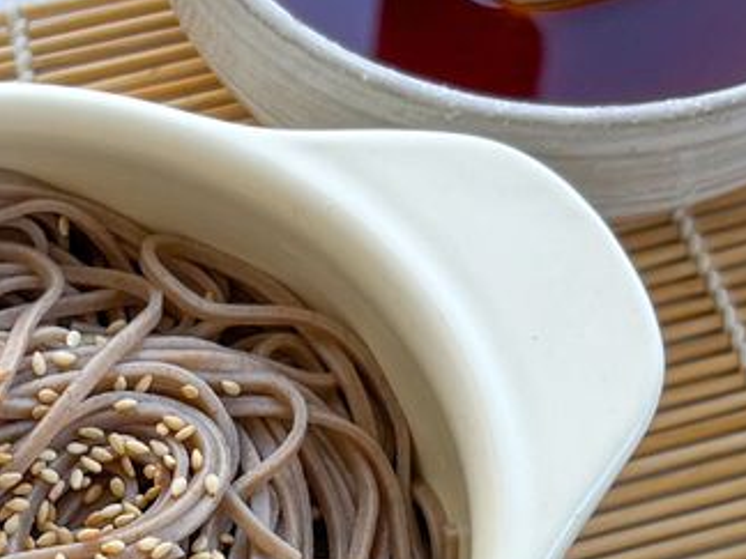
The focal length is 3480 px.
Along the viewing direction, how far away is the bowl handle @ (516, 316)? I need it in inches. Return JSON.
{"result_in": 17.4}
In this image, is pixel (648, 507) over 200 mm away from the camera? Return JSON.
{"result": true}
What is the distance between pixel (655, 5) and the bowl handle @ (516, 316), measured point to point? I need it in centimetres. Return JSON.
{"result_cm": 9.9}
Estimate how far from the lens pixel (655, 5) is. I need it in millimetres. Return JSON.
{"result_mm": 522}
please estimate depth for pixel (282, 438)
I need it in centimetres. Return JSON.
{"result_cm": 46.5}
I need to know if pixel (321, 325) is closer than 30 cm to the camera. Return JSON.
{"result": false}
